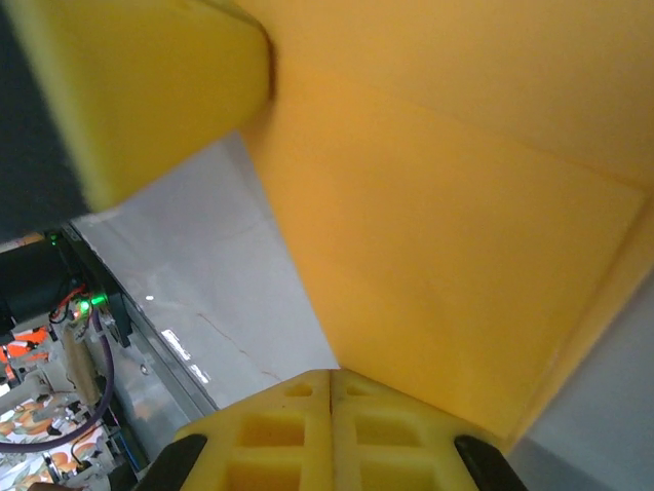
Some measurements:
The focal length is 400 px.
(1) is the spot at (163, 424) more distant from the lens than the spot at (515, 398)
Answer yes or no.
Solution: yes
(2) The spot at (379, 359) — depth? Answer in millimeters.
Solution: 85mm
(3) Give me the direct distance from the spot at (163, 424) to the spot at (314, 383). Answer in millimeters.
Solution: 397mm
